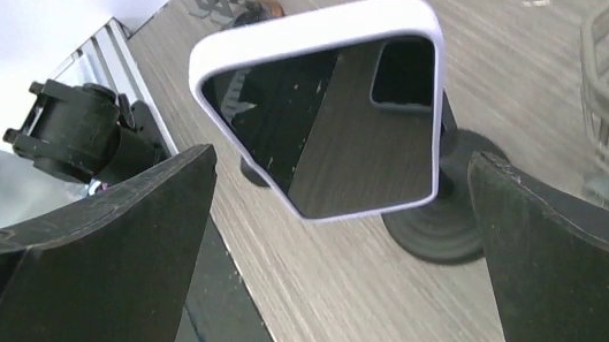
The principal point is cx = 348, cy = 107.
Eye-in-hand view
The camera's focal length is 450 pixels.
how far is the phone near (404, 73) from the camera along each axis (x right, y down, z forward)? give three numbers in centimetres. (1.8, -1.1, 14.1)
